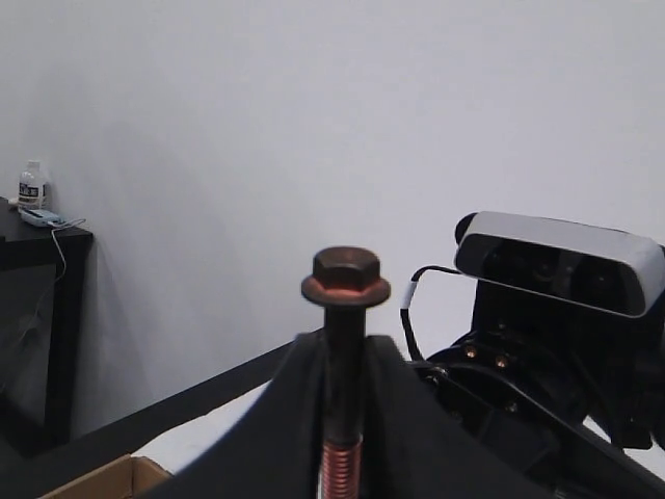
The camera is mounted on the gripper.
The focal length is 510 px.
how far away is the spot at (417, 252) from the camera in this shot
[A] 22.6 inches [B] 50.0 inches [C] 33.6 inches [D] 74.5 inches

C

Judge whether the spot at (520, 452) lies more than 3.4 inches away from the camera.
[A] No [B] Yes

B

Which of the spot at (168, 103) and the spot at (61, 157) is the camera farther from?
[A] the spot at (168, 103) [B] the spot at (61, 157)

B

So how far is the spot at (520, 452) from the spot at (417, 252)?
[A] 13.5 inches [B] 27.0 inches

B

How far from the spot at (121, 247) is the spot at (168, 103)?
[A] 8.3 inches [B] 15.7 inches

B

Could you estimate how far the spot at (471, 231) is from the camera?
[A] 3.1 inches [B] 1.9 inches [C] 5.2 inches [D] 8.7 inches

D

